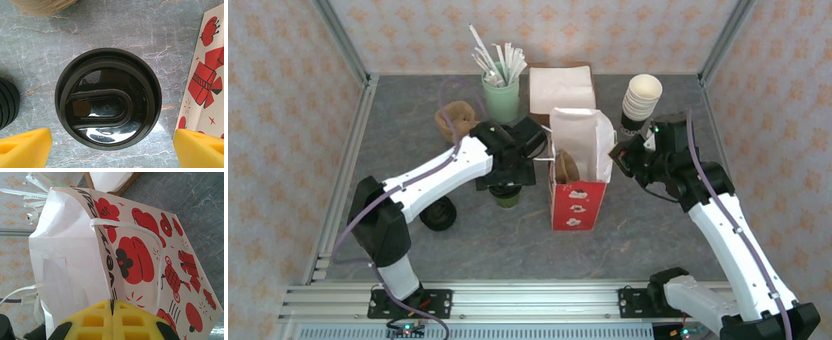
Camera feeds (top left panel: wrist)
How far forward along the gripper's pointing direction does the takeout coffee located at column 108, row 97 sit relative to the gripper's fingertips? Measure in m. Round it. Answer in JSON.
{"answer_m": 0.02}
